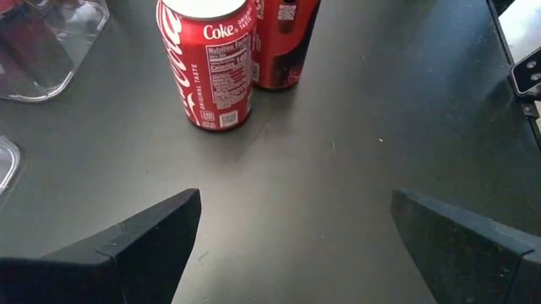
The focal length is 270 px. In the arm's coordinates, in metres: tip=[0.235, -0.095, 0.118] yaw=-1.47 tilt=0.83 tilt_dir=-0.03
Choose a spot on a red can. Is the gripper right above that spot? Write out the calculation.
Red can: at (207, 26)
Where the gripper would land: (264, 249)
Offset right in the image ~ -0.048 m
Offset up in the image ~ 0.107 m
Image right, in the arm's axes = (cos(yaw), sin(yaw)) = (cos(-1.47), sin(-1.47)) = (0.101, -0.995)
Image up, in the arm's axes = (-sin(yaw), cos(yaw)) = (0.995, 0.101)
Move = offset right * image right + offset up * image up = -0.048 * (0.101, -0.995) + 0.107 * (0.995, 0.101) = (0.102, 0.059) m
New position = tip + move = (0.235, -0.095) + (0.102, 0.059) = (0.337, -0.036) m
Distance to move = sqrt(0.102**2 + 0.059**2) = 0.118 m
Lined up (within 0.02 m)? 0.118 >= 0.02, so no
